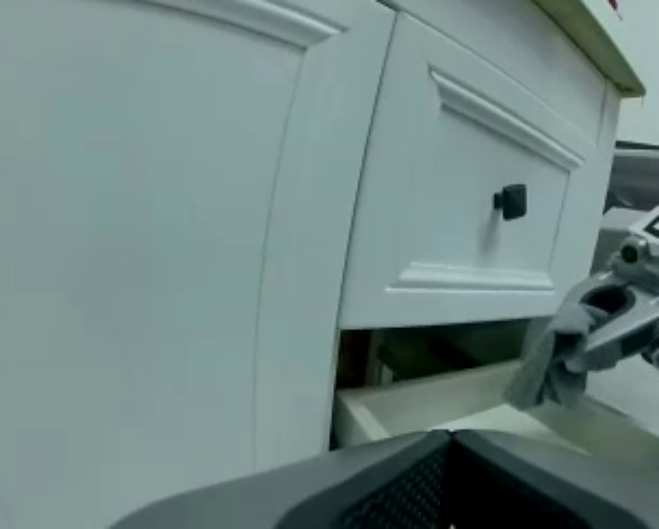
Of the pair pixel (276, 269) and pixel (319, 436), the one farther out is pixel (319, 436).
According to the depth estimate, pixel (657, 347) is 19.2 cm from the camera.
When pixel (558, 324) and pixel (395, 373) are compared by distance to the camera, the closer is pixel (558, 324).
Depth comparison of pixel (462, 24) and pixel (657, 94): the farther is pixel (657, 94).
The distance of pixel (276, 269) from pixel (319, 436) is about 13.2 cm.
